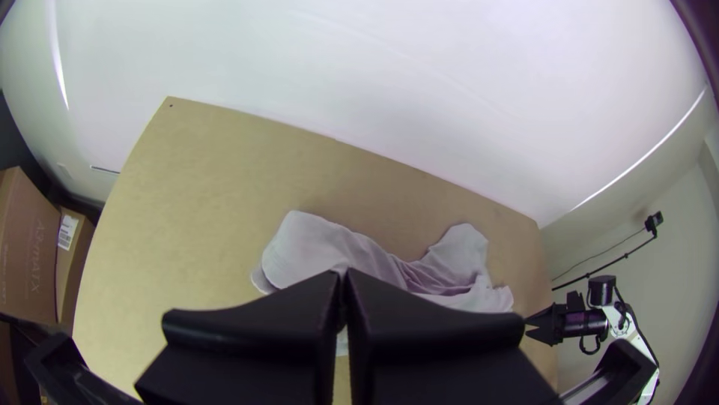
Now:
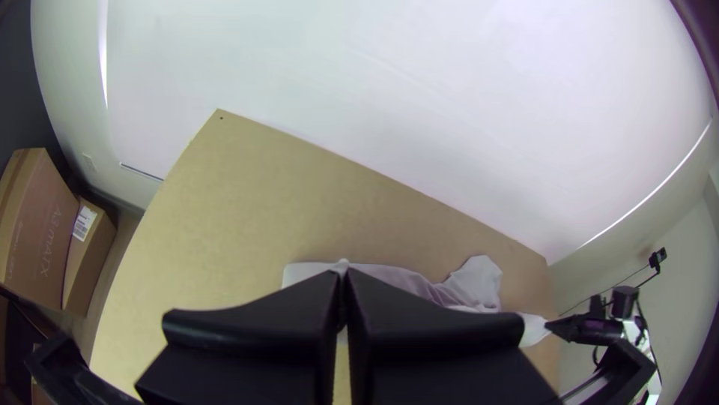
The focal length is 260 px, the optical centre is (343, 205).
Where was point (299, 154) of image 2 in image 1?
[254, 133]
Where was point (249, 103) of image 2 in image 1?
[199, 86]
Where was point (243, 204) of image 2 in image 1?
[197, 194]
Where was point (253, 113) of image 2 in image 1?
[205, 96]
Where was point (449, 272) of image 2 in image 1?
[427, 247]
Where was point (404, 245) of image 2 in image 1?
[375, 220]
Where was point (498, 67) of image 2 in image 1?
[467, 20]
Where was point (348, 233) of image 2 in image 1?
[310, 213]
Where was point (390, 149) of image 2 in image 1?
[353, 117]
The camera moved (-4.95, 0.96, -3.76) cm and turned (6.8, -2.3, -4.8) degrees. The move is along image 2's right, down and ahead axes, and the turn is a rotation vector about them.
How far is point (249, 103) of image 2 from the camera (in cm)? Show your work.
Match in image 1: (199, 86)
Lens distortion: too large to triangulate
Estimated depth ≈ 48.6 cm
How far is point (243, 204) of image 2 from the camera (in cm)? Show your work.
Match in image 1: (197, 194)
Lens distortion: too large to triangulate
Estimated depth ≈ 40.8 cm
